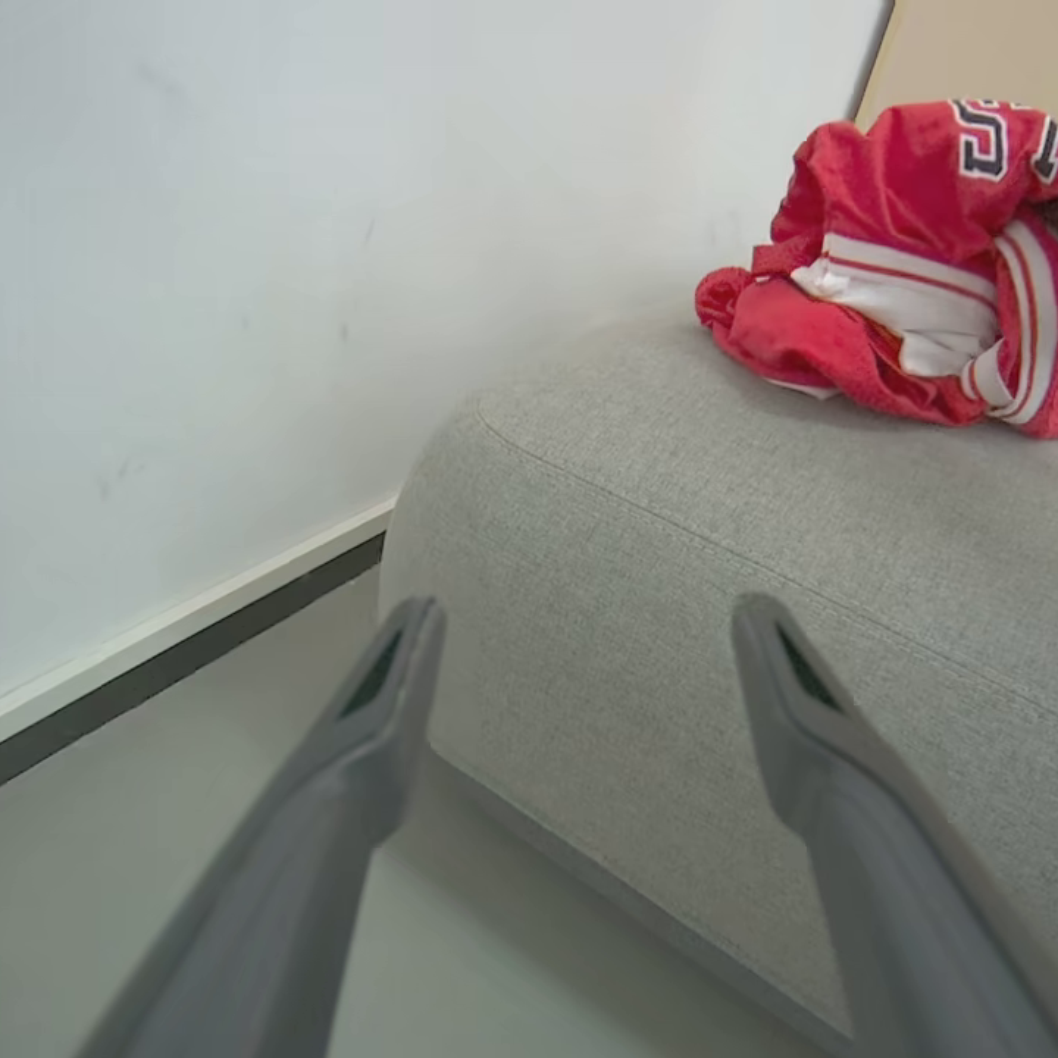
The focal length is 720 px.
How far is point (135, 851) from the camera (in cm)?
49.0
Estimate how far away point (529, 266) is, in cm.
77.7
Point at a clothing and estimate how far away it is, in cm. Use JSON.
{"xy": [907, 303], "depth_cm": 38.5}
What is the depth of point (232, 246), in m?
0.48
